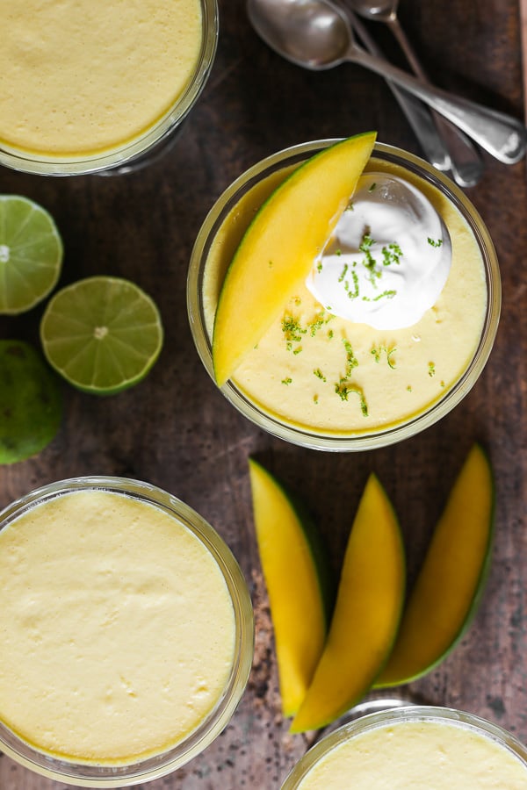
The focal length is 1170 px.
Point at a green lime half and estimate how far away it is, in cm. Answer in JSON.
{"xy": [102, 334], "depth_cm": 41.2}
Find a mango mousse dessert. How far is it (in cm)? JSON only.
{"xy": [343, 294], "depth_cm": 36.5}
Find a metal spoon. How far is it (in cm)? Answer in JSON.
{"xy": [409, 108], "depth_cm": 41.8}
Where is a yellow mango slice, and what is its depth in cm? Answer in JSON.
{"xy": [291, 582], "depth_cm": 41.9}
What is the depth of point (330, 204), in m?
0.36
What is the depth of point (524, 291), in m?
0.42
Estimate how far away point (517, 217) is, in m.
0.42
